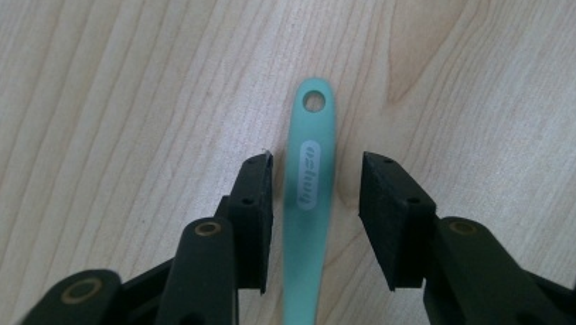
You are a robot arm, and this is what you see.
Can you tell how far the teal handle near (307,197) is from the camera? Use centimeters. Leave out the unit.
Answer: 11.3
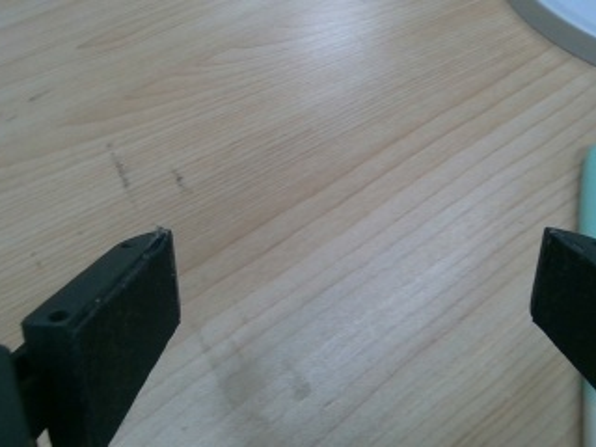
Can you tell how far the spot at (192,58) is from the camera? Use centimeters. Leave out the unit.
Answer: 22.0
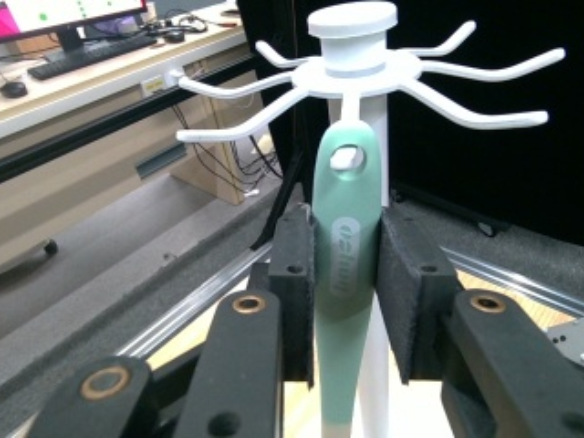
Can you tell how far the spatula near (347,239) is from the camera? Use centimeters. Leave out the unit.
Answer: 10.9
